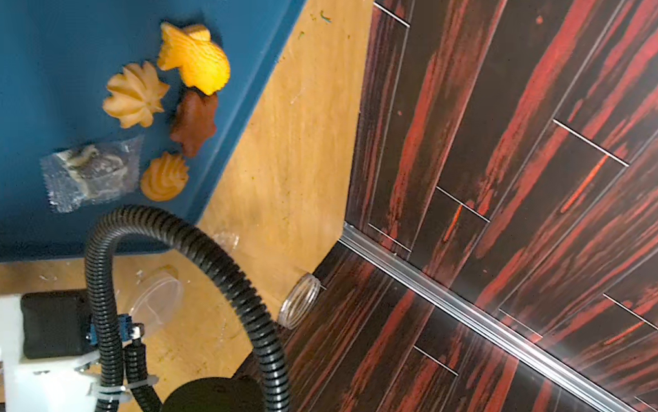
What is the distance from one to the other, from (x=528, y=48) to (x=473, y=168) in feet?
0.68

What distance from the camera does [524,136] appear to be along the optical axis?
1.897 ft

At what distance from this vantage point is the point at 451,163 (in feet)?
2.28

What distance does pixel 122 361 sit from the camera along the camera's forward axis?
25.1 centimetres

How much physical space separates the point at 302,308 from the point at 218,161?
7.19 inches

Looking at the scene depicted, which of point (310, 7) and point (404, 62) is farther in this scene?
point (404, 62)

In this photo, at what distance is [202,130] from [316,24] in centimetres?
18.5

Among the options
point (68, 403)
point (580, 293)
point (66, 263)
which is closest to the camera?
point (68, 403)

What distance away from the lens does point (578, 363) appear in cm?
81.9

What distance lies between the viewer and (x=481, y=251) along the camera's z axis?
785mm

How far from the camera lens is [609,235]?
58.0 centimetres

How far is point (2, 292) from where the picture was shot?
0.32 m

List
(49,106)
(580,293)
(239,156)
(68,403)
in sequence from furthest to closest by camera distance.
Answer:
1. (580,293)
2. (239,156)
3. (49,106)
4. (68,403)

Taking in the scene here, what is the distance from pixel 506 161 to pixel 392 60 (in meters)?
0.21

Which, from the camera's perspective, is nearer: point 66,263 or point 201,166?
point 66,263

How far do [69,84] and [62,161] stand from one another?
0.04 metres

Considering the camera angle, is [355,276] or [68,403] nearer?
[68,403]

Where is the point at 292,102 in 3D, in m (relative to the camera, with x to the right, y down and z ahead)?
(-0.034, -0.106, 0.521)

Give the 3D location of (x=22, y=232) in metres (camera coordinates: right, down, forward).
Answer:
(-0.185, 0.018, 0.312)

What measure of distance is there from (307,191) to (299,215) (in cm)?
4.2

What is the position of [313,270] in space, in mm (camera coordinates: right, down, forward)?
(-25, 137, 972)

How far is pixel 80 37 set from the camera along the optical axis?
285 millimetres

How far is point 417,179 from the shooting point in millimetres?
769
